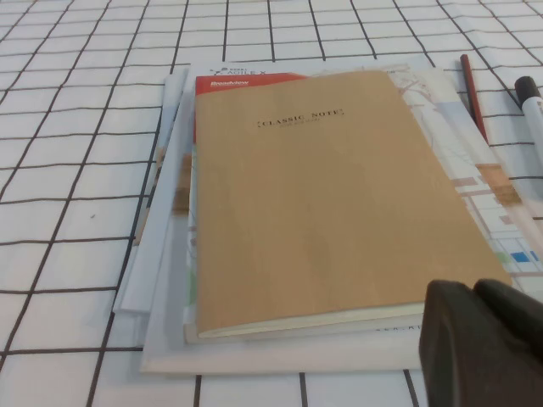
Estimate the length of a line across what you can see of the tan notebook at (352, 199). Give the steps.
True size ≈ 14.2 cm
Edge pixels: (197, 205), (460, 196)
Size in pixels = sqrt((460 - 197)^2 + (205 - 196)^2) = 263 px
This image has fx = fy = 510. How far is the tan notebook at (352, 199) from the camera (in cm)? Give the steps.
Distance = focal length * true size / size in pixels = 510 * 14.2 / 263 = 27.5 cm
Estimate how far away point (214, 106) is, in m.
0.364
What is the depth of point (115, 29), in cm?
56.4
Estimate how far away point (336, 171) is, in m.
0.296
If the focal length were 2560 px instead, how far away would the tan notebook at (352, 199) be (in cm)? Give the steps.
Distance = focal length * true size / size in pixels = 2560 * 14.2 / 263 = 138.2 cm
